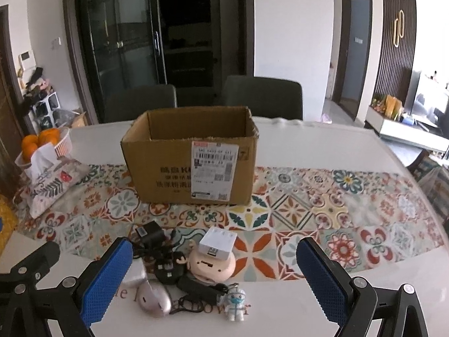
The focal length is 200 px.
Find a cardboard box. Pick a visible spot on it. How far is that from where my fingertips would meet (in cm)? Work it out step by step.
Where the fingertips would meet: at (215, 237), depth: about 12.9 cm
Cardboard box: at (182, 154), depth: about 33.0 cm
Ahead = object depth - fingertip depth = 33.0 - 12.9 = 20.1 cm
Right of the fingertips: about -5.3 cm
Down from the fingertips: about -8.0 cm
Distance = sqrt(ahead^2 + right^2 + down^2) = sqrt(20.1^2 + (-5.3)^2 + (-8.0)^2) = 22.3 cm
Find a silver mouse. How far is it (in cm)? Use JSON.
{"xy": [153, 298], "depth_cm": 24.5}
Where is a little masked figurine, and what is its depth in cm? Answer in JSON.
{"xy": [236, 309], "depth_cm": 24.2}
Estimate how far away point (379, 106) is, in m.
1.788
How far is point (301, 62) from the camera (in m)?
1.229
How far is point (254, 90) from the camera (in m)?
0.828
